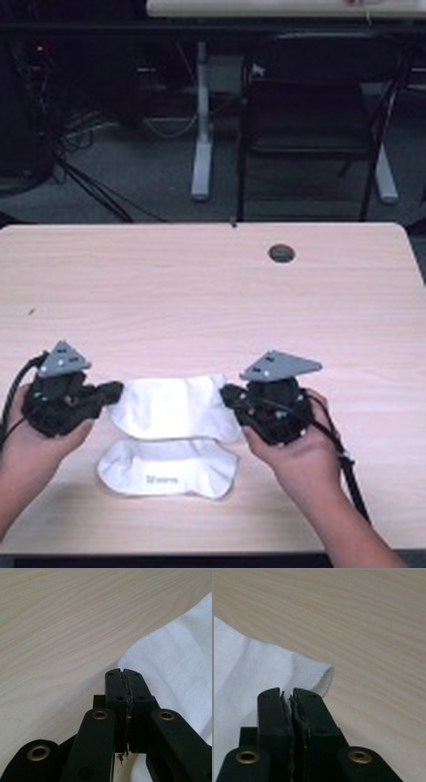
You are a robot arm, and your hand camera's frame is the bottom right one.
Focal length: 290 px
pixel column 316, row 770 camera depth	7.5 cm
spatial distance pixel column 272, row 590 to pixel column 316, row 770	26.6 cm
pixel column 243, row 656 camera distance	15.5 cm
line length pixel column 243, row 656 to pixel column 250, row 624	12.6 cm
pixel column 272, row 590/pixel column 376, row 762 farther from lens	pixel column 272, row 590
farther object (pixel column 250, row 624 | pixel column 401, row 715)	pixel column 250, row 624
